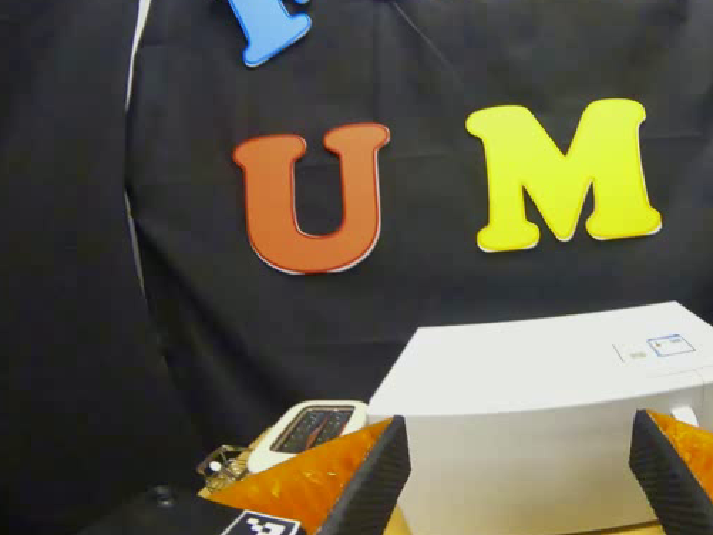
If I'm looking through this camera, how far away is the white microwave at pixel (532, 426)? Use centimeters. The camera is 36.7 centimeters from the white microwave at pixel (532, 426).
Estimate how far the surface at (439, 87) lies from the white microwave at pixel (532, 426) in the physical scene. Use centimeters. Estimated: 65.4 centimeters.
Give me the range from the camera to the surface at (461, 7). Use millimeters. Looks like 716 millimeters.
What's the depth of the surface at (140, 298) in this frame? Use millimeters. Somewhere near 869 millimeters.
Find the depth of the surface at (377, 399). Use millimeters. It's about 437 millimeters away.
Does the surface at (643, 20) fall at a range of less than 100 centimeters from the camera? yes
